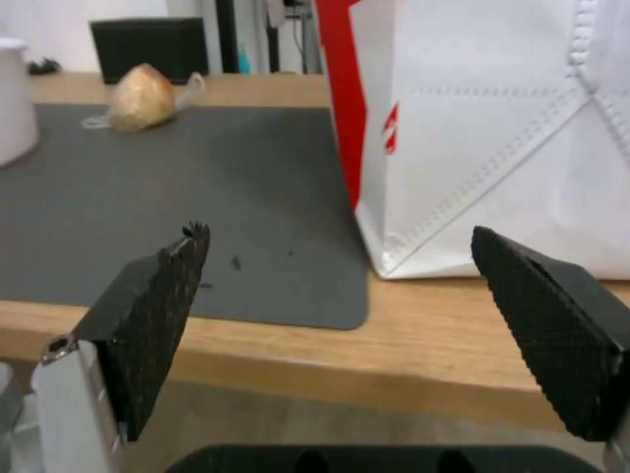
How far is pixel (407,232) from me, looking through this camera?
It's roughly 0.217m from the lens.
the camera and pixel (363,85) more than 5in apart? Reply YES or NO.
YES.
